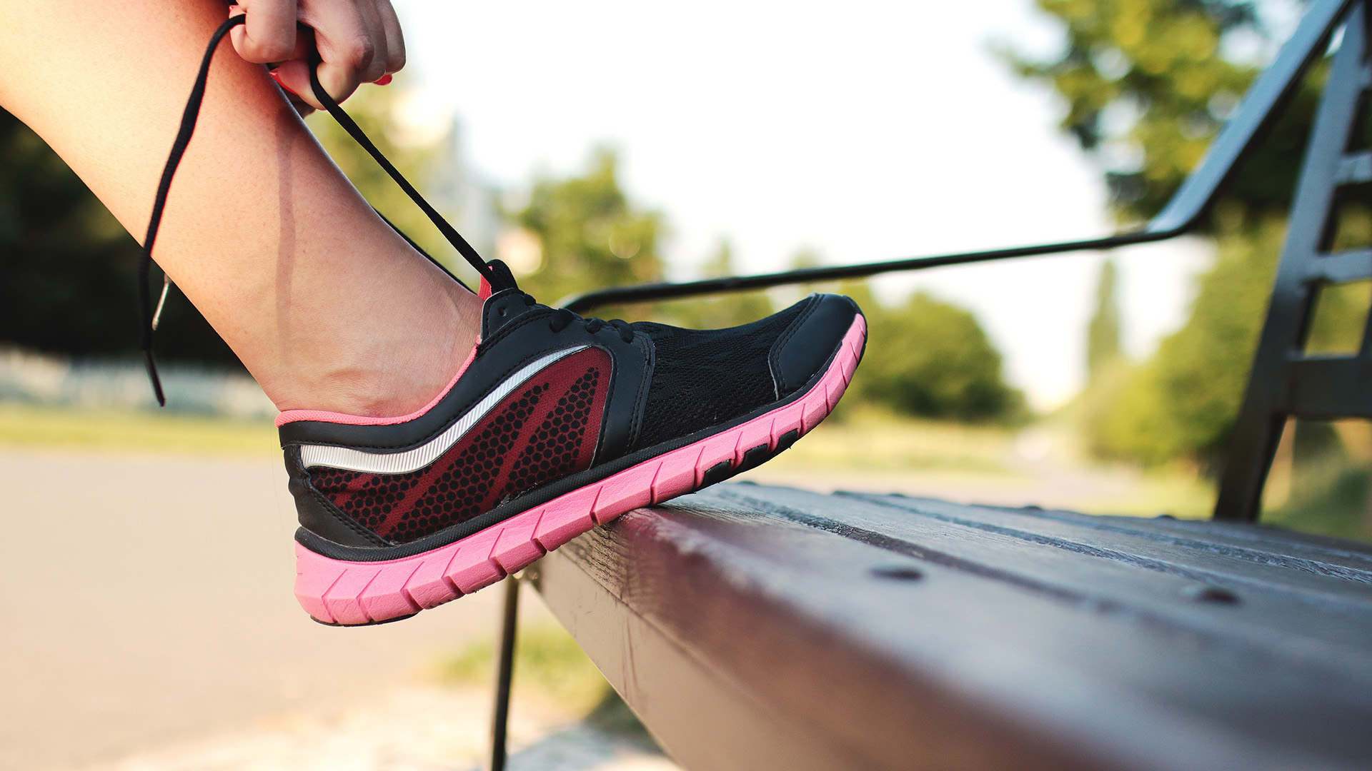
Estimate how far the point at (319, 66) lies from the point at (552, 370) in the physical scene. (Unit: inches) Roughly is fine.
~6 inches.

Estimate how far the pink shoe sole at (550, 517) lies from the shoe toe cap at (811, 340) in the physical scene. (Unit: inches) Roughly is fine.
~6 inches.

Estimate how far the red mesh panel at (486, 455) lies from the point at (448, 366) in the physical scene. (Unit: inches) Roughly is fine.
~2 inches.

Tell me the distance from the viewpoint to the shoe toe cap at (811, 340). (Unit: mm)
~488 millimetres.

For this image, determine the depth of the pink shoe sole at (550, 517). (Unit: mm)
~435 millimetres.

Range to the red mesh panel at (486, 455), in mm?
~443 millimetres.

